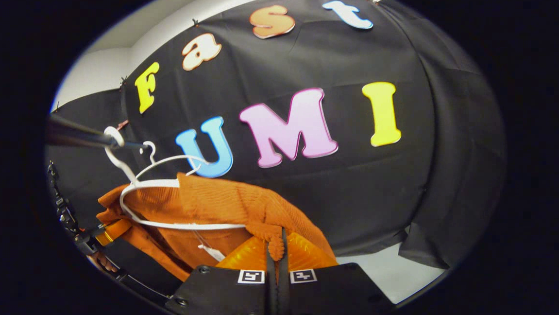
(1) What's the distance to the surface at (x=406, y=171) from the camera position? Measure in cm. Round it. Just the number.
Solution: 62
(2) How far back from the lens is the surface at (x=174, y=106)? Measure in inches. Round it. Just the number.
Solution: 26
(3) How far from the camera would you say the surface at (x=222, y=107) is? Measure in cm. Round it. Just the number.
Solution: 64
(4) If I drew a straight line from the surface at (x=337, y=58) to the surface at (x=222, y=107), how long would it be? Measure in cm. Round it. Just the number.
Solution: 56
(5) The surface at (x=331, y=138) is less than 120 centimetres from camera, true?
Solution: Yep
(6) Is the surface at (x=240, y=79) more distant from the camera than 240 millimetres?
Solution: Yep
